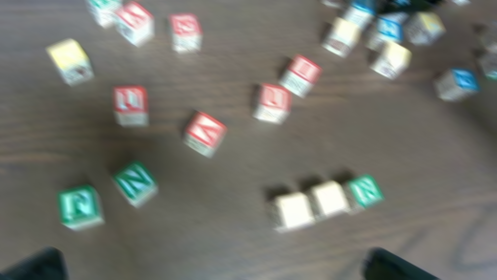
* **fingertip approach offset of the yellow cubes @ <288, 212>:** 7 inches
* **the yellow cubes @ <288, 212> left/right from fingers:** 3 inches right
